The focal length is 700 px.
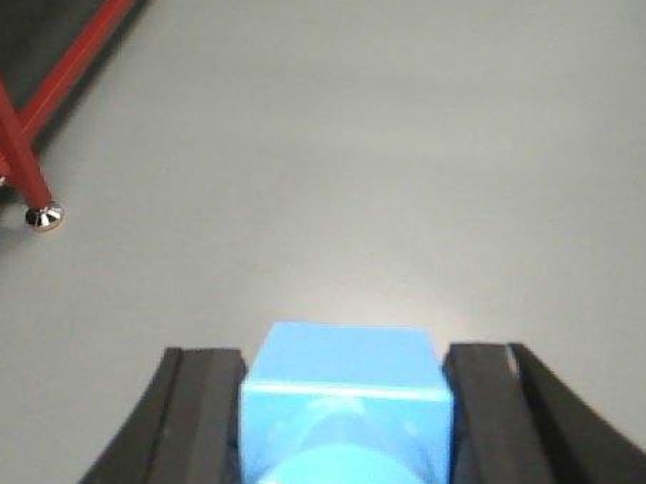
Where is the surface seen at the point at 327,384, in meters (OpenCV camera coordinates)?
(0.001, 0.022, 0.109)

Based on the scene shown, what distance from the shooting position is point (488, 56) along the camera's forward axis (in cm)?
203.3

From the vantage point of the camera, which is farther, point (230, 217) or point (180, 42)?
point (180, 42)

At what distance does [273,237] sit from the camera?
5.196ft

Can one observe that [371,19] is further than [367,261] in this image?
Yes

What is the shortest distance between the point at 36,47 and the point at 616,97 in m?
1.637

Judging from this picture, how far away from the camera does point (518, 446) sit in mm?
101

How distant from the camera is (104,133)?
5.957ft

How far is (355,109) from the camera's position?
187.5cm

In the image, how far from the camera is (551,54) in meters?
2.032

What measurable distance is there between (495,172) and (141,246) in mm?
848

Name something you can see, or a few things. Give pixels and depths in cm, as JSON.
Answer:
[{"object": "light blue block", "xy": [342, 401], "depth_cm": 10.7}]

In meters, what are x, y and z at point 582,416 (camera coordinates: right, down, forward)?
(0.036, 0.024, 0.100)

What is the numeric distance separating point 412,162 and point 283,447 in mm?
1671

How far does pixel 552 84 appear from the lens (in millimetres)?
1941

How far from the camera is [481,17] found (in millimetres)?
2161

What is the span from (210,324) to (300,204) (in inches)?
14.58
